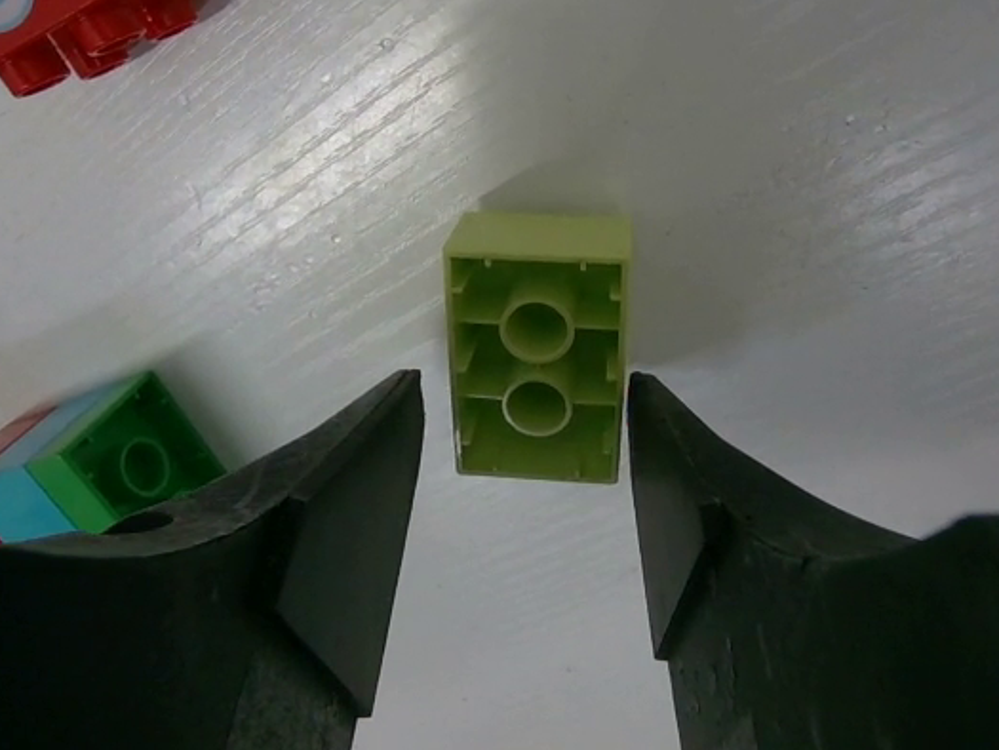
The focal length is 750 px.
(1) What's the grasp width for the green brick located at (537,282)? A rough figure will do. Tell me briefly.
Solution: About 3 cm across.
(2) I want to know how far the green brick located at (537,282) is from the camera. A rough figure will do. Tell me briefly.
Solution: Around 13 cm.
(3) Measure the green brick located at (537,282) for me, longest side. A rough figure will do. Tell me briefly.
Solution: Probably 5 cm.
